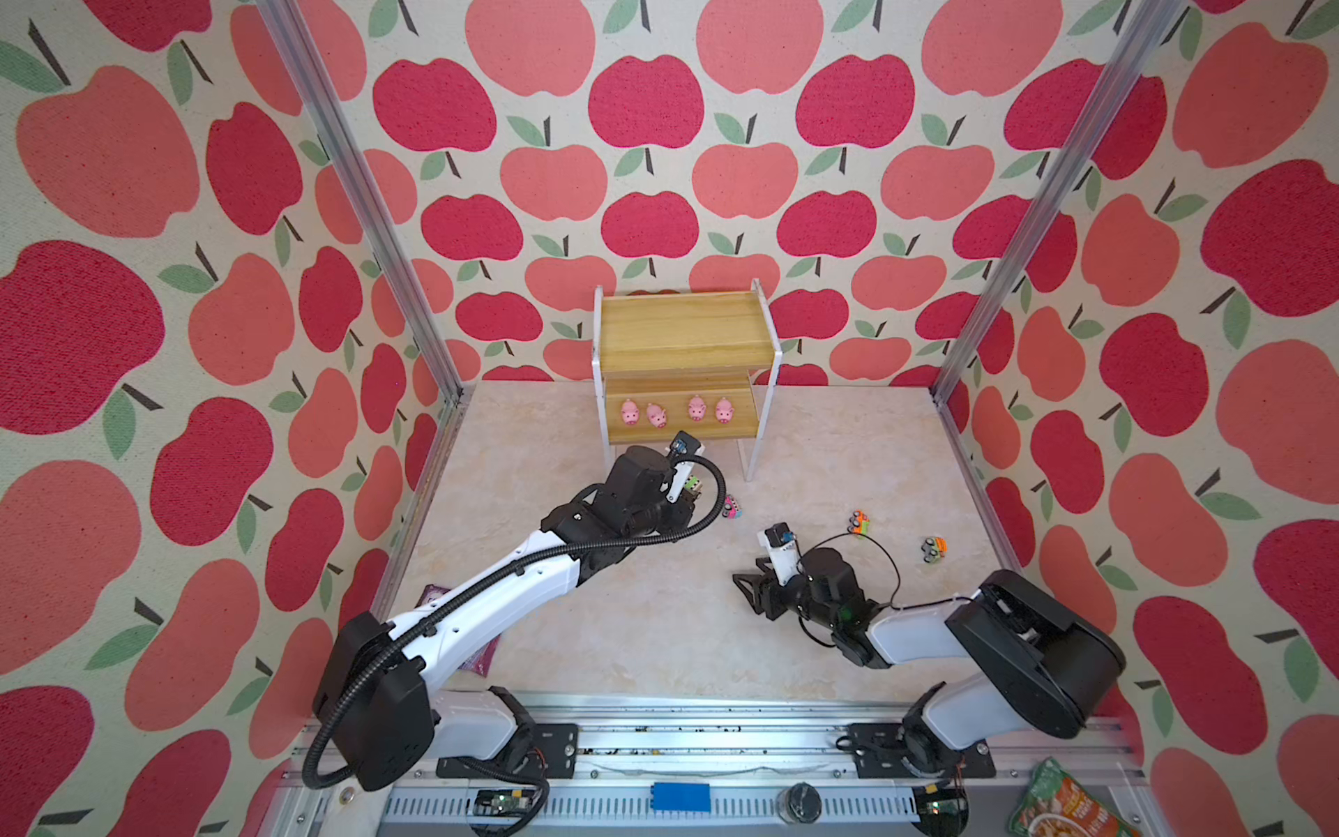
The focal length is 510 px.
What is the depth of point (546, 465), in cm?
109.8
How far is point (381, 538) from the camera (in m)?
0.983
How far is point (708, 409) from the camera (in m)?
0.961
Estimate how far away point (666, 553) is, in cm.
96.6
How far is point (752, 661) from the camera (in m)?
0.842
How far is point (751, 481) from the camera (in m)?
1.062
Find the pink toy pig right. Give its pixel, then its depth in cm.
(630, 413), 94.3 cm
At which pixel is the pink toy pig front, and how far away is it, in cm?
(724, 409), 95.0 cm
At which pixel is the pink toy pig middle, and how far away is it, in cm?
(657, 416), 93.6 cm
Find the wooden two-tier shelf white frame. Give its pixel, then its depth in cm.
(671, 367), 80.2 cm
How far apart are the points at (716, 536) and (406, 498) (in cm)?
64.8
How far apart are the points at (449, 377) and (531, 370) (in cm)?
19.3
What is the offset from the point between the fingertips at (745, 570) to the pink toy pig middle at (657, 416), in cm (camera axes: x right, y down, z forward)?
-15.8, -27.5, 2.9
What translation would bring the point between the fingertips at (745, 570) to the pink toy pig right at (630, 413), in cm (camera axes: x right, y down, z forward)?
-20.9, -28.2, 3.6
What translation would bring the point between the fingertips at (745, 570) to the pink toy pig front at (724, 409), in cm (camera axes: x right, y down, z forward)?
-3.4, -28.9, 4.3
